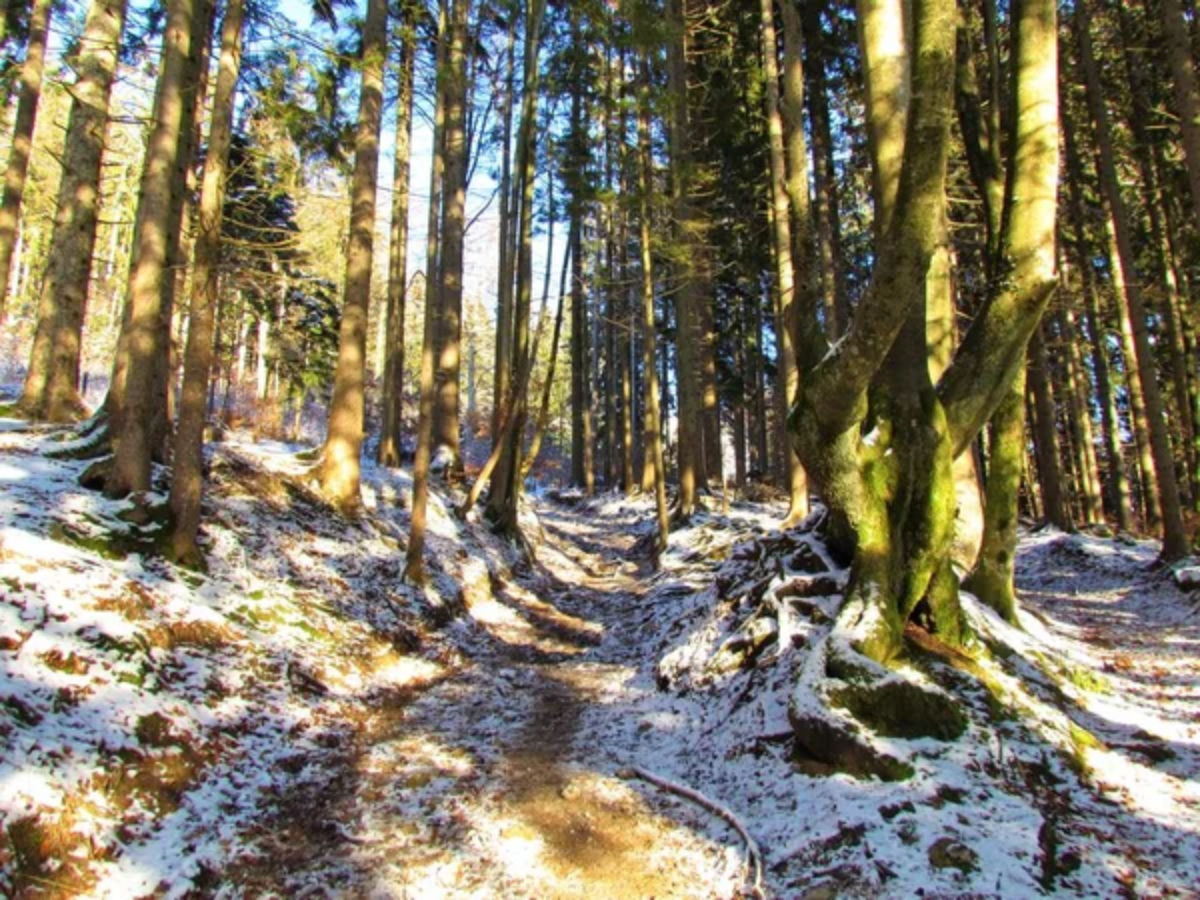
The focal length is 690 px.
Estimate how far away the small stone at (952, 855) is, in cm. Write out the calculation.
Endpoints: (928, 850), (978, 858)
True span: about 25.9 cm
Span in pixels = sqrt((978 - 928)^2 + (858 - 850)^2) = 51 px
Depth = focal length * true span / span in pixels = 690 * 25.9 / 51 = 350.4 cm
